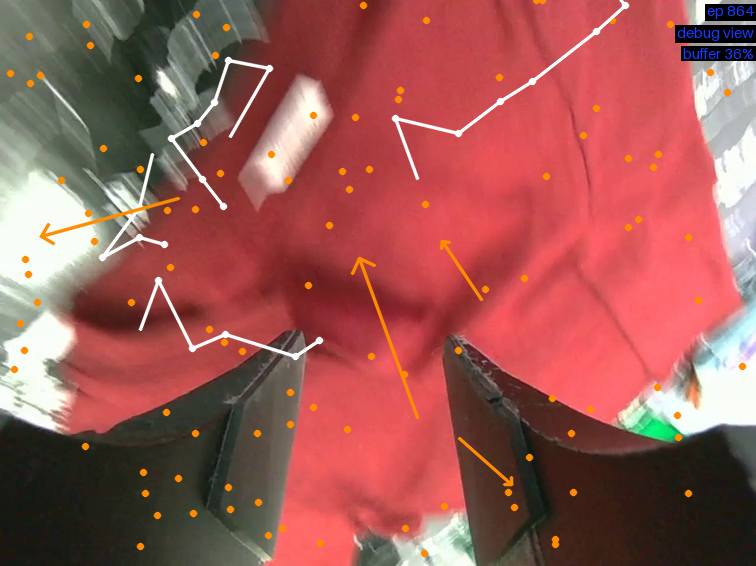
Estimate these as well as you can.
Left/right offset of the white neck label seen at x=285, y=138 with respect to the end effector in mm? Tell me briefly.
30 mm to the left, more or less.
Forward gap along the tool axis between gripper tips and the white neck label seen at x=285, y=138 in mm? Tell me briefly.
55 mm from the fingertips.
